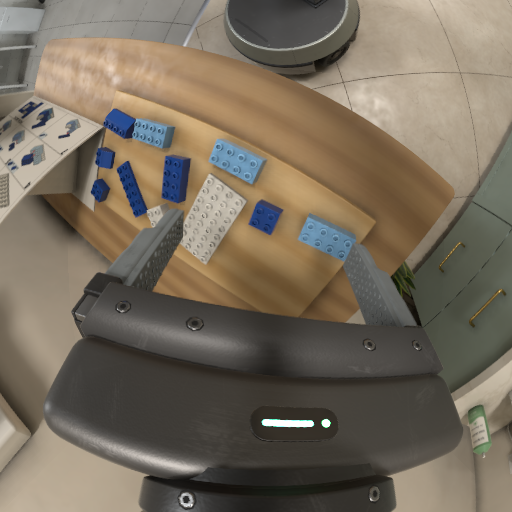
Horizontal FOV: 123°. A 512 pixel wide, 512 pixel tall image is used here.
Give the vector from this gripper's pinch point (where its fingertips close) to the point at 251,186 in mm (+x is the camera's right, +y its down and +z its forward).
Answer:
(-14, -77, 142)

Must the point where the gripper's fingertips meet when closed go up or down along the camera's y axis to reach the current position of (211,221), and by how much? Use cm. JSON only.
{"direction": "up", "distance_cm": 3.8}

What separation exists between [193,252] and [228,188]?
4.72 inches

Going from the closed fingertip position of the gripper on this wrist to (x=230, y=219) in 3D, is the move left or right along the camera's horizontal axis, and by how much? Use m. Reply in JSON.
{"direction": "left", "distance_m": 0.043}

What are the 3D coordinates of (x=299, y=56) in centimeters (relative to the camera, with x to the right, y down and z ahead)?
(15.9, -72.7, 64.9)

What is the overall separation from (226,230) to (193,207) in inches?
2.27

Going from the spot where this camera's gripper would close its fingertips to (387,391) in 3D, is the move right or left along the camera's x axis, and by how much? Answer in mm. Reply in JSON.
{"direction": "right", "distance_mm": 26}

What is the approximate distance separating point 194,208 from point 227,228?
5.7cm

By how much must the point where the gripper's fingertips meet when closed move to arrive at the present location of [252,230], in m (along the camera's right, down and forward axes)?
(-0.013, -0.024, 0.170)

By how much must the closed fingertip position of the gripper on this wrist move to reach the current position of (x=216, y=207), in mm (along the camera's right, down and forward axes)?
(-62, -55, 165)

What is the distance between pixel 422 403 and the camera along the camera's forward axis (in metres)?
0.045

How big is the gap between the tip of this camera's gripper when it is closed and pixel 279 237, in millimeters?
163

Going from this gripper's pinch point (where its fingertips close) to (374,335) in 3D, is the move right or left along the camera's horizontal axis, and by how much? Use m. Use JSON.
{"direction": "right", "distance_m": 0.029}

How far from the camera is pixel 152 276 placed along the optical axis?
10.5cm

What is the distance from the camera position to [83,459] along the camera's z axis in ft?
0.643

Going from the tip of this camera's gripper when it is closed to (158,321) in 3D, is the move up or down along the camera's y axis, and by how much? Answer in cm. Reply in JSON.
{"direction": "down", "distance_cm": 2.8}

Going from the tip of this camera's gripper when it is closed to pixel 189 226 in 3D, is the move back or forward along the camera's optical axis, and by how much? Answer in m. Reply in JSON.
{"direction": "forward", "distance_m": 0.190}

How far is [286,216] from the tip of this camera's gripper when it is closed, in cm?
15.3

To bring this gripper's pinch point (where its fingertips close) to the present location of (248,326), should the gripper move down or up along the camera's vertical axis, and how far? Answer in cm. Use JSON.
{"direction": "down", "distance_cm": 3.0}

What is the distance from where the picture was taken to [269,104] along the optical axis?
0.820 ft
